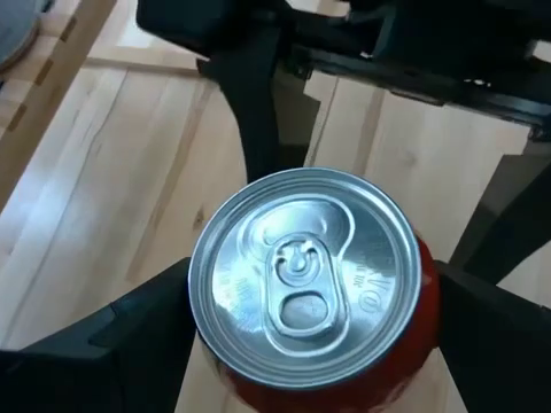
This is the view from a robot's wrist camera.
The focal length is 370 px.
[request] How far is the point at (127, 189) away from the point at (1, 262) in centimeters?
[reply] Close to 14 cm.
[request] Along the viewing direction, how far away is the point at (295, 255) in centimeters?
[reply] The point at (295, 255) sits about 9 cm away.
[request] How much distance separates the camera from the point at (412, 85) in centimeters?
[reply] The point at (412, 85) sits about 12 cm away.
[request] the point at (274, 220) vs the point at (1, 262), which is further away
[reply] The farther one is the point at (1, 262).
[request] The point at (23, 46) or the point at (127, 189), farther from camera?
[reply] That's the point at (127, 189).
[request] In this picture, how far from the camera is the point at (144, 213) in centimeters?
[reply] I'd say 33 cm.
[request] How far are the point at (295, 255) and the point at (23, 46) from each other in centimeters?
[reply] Around 18 cm, point to point.
